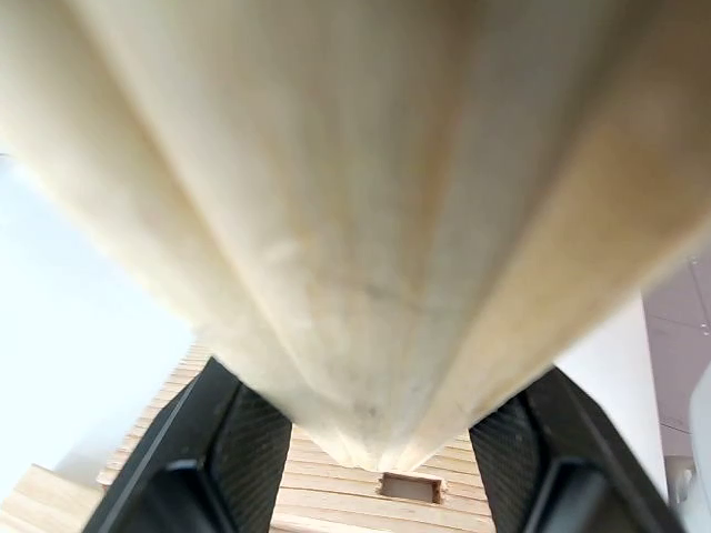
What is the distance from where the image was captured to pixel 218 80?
0.119 ft

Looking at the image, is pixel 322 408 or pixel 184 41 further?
pixel 322 408

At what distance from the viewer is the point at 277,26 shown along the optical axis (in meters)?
0.04

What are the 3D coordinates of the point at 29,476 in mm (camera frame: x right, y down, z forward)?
(-235, 131, 229)

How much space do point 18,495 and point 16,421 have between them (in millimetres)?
69

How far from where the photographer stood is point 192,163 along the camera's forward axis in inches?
1.66

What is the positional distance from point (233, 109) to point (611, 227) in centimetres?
4.8

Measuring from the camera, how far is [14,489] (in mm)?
223

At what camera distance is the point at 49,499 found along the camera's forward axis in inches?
8.64

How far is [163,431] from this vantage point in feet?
0.19

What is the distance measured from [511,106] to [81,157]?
0.05 meters

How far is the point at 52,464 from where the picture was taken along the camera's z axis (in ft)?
0.78

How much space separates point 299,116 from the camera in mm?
39

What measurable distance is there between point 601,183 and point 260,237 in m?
0.04

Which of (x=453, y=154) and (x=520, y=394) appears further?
(x=520, y=394)

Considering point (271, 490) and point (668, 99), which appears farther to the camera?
point (271, 490)

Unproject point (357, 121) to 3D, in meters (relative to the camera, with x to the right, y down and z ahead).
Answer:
(-0.001, -0.019, 0.039)

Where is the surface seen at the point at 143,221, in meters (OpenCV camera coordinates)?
(-0.031, -0.009, 0.047)

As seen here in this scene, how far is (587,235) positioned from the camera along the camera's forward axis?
0.147 ft

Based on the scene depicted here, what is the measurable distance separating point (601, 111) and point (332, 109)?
2.9 cm

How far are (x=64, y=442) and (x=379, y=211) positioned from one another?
1.088 feet
